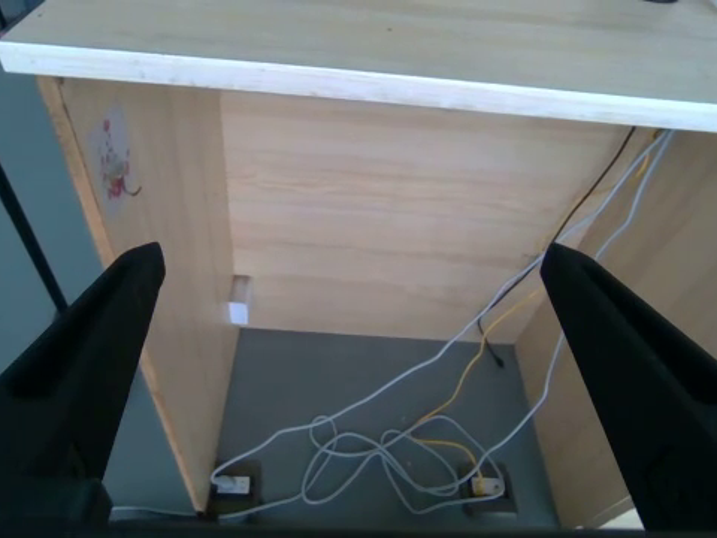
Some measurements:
For this image, determine the depth of the surface at (265,357). In meters, please. Reply in plain English.

Looks like 1.31 metres.

Guess how far the surface at (271,292) is from the lens. In meters, please. Reply in plain English.

Its depth is about 1.25 metres.

What's the distance from my viewpoint to the surface at (335,316) (meters)? Reply in plain English.

1.33 metres.

Which is the closer of the two, the surface at (259,328) or the surface at (583,151)? Reply in plain English.

The surface at (583,151) is nearer.

From the camera, how far is the surface at (417,251) (meters)? Reply in plain English.

It's roughly 1.16 metres from the lens.

Estimate the distance between the camera and the surface at (236,35). In meters, please. Reply in plain English.

0.28 metres from the camera.

How much is the distance from the surface at (265,357) to the surface at (259,328) (meters)? Reply in plain English.

That's roughly 0.10 metres.

